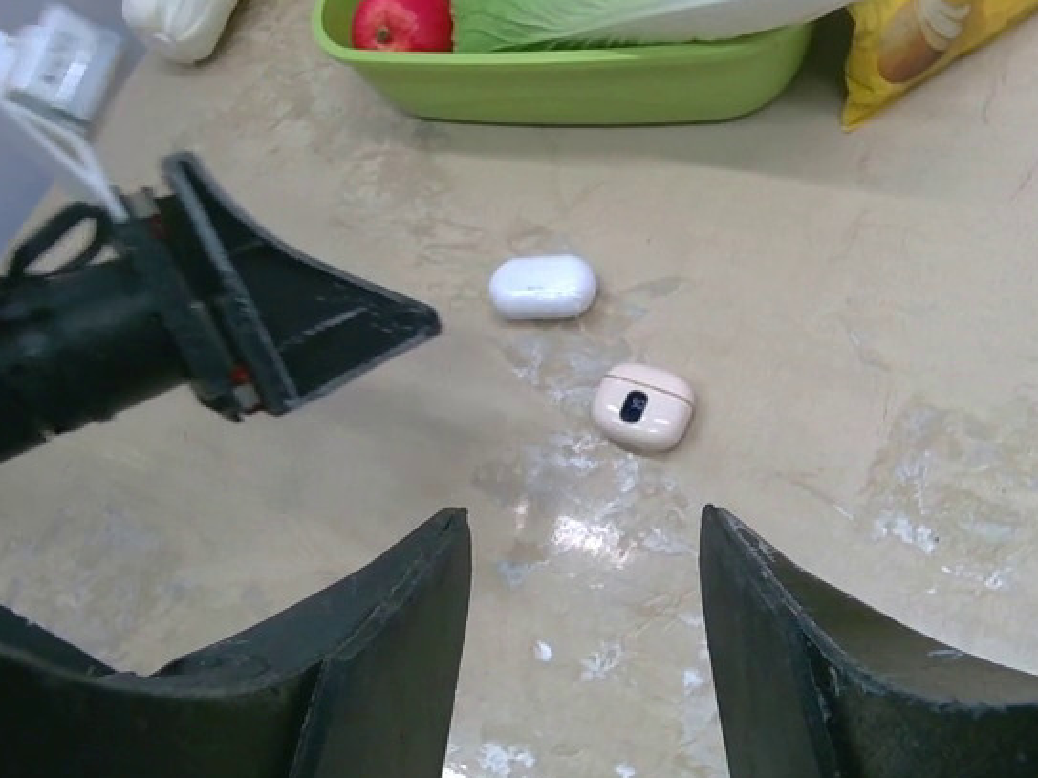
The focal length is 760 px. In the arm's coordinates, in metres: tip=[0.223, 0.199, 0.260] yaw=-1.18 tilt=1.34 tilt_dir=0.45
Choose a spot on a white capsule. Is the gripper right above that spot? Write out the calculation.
White capsule: pixel (528, 287)
Where the gripper would land: (720, 688)
Offset right in the image ~ -0.091 m
Offset up in the image ~ 0.227 m
Image right, in the arm's axes = (cos(yaw), sin(yaw)) = (cos(-1.18), sin(-1.18)) = (0.381, -0.925)
Image up, in the arm's axes = (-sin(yaw), cos(yaw)) = (0.925, 0.381)
Move = offset right * image right + offset up * image up = -0.091 * (0.381, -0.925) + 0.227 * (0.925, 0.381) = (0.175, 0.171) m
Goal = tip + move = (0.223, 0.199) + (0.175, 0.171) = (0.398, 0.370) m
Length of the move = sqrt(0.175**2 + 0.171**2) = 0.245 m
Lined up (within 0.02 m)? 0.245 >= 0.02, so no
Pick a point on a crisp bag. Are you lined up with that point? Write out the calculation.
Crisp bag: pixel (931, 12)
Where the gripper would land: (720, 688)
Offset right in the image ~ 0.156 m
Offset up in the image ~ 0.349 m
Image right, in the arm's axes = (cos(yaw), sin(yaw)) = (cos(-1.18), sin(-1.18)) = (0.381, -0.925)
Image up, in the arm's axes = (-sin(yaw), cos(yaw)) = (0.925, 0.381)
Move = offset right * image right + offset up * image up = 0.156 * (0.381, -0.925) + 0.349 * (0.925, 0.381) = (0.382, -0.011) m
Goal = tip + move = (0.223, 0.199) + (0.382, -0.011) = (0.605, 0.188) m
Length of the move = sqrt(0.382**2 + (-0.011)**2) = 0.382 m
Lined up (within 0.02 m)? 0.382 >= 0.02, so no
